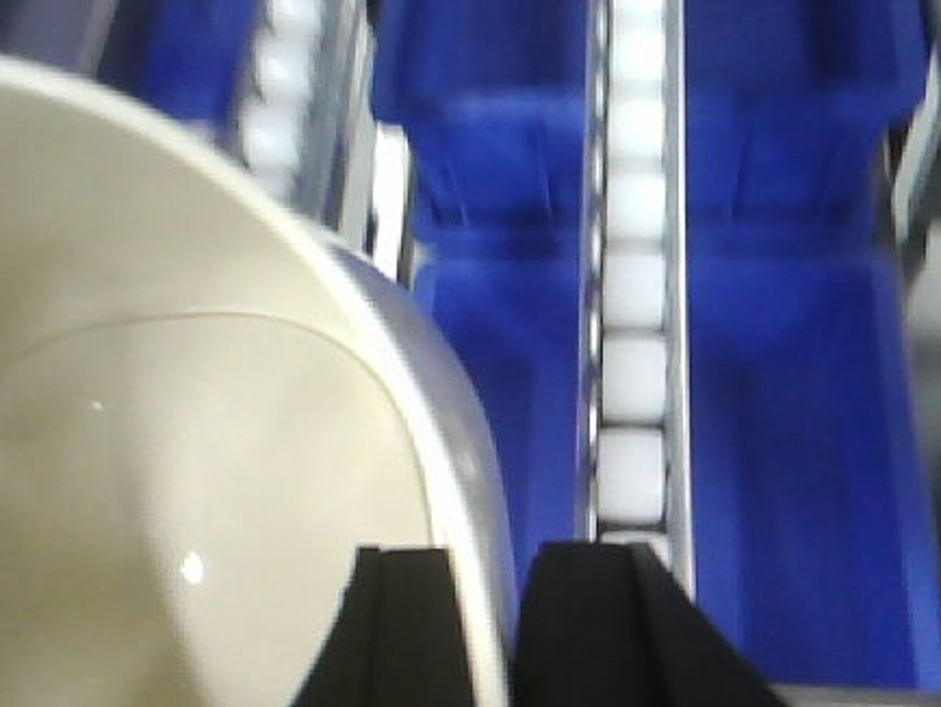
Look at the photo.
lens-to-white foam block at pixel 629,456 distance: 35.9 cm
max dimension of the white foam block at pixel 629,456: 3.1 cm
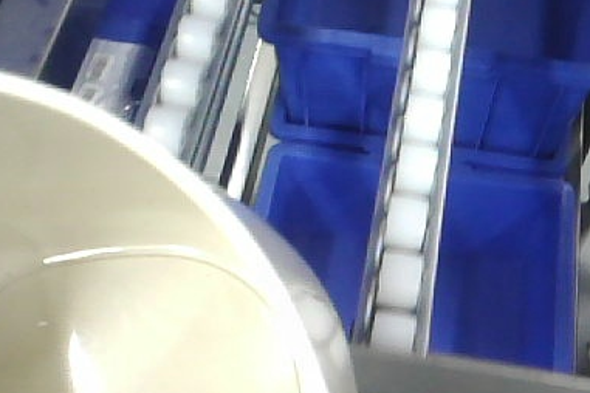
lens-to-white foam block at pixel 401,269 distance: 41.5 cm
